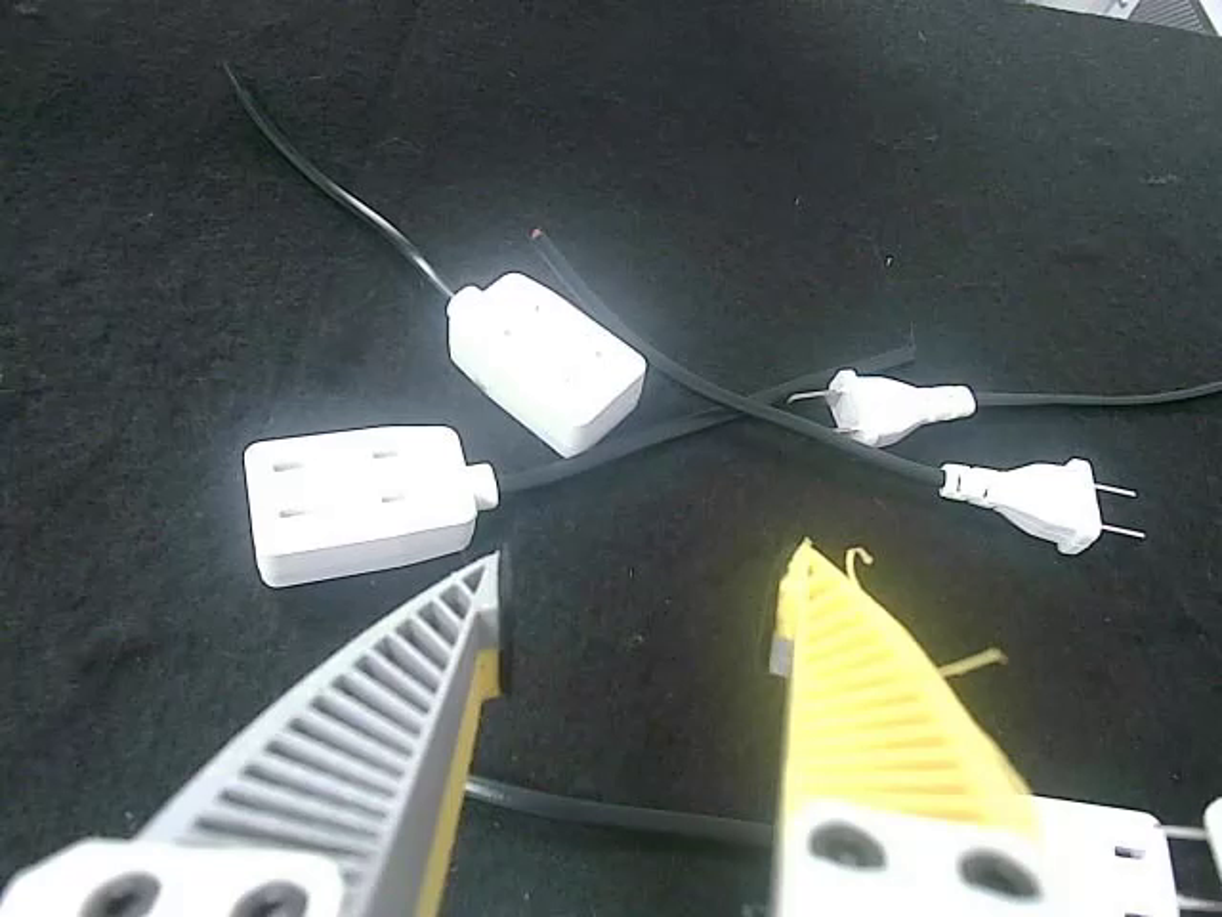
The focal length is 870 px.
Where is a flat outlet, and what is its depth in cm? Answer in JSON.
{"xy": [359, 501], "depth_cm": 19.1}
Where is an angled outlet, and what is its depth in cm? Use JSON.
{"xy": [545, 362], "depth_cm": 22.0}
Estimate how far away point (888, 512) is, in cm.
22.8
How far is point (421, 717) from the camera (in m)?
0.09
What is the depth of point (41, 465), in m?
0.21
